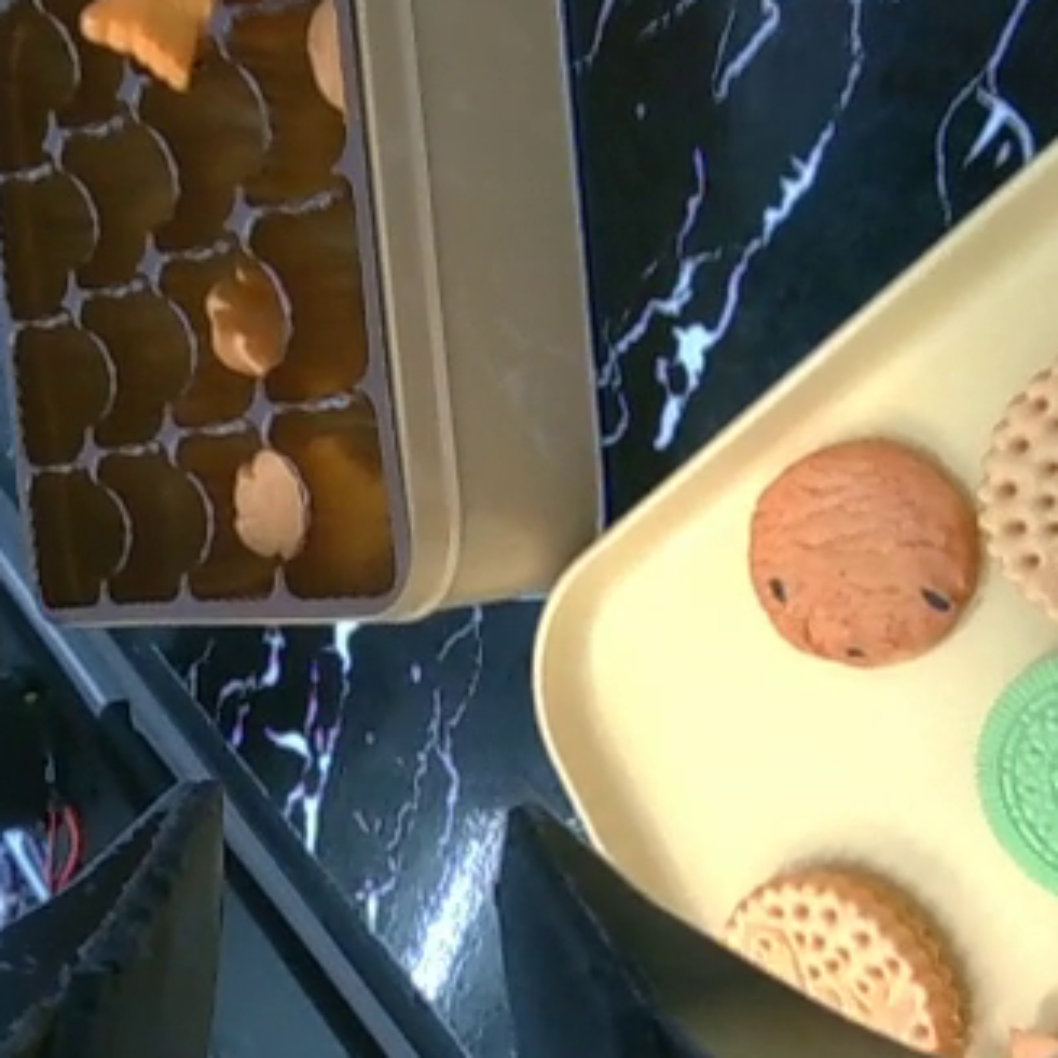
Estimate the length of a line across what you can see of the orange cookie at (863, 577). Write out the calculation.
Actual size ≈ 4.0 cm
Edges: (863, 441), (863, 664)
Apparent size = 664 - 441 = 223 px
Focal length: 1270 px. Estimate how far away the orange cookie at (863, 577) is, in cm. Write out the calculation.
Distance = focal length * actual size / apparent size = 1270 * 4.0 / 223 = 22.8 cm
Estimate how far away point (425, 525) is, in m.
0.251
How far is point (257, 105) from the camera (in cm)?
29.3
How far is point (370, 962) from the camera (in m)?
0.399
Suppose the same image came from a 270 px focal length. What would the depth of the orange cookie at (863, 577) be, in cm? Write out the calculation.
Distance = focal length * actual size / apparent size = 270 * 4.0 / 223 = 4.8 cm
